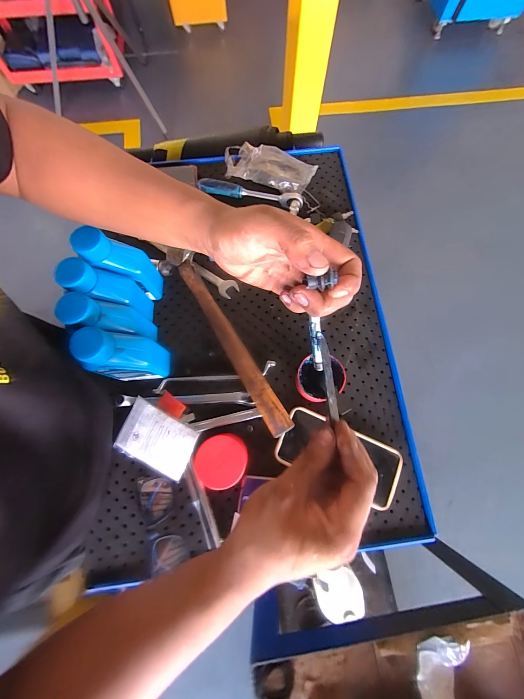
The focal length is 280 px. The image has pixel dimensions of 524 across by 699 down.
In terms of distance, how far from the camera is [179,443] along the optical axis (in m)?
0.40

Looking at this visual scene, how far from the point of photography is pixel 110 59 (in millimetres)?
1732

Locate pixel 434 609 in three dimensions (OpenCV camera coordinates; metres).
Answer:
(0.307, 0.461, 0.513)

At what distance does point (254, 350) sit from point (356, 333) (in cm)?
16.7

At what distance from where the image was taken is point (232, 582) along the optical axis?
0.21m

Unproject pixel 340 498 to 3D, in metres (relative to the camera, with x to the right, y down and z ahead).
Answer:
(0.057, 0.107, 0.208)

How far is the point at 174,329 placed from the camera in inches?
18.04

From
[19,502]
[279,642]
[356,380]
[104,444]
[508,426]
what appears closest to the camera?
[19,502]

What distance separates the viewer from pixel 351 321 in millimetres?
458

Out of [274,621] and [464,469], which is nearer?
[274,621]

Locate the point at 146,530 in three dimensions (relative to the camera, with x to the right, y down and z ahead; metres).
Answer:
(-0.155, 0.240, 0.391)

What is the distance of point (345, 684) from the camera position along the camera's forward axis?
47.9 cm

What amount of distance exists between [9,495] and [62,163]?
0.920 feet

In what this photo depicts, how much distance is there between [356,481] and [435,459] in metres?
1.46

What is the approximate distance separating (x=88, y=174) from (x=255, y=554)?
0.35 metres

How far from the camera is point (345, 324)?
456 mm

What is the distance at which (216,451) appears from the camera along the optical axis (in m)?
0.37

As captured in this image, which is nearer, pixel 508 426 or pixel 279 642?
pixel 279 642

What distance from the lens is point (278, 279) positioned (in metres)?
0.27

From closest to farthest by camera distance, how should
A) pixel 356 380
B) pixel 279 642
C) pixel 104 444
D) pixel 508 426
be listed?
1. pixel 104 444
2. pixel 356 380
3. pixel 279 642
4. pixel 508 426

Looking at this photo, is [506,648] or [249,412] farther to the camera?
[506,648]

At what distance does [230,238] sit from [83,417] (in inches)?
10.25

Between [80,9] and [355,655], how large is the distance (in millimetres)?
2606
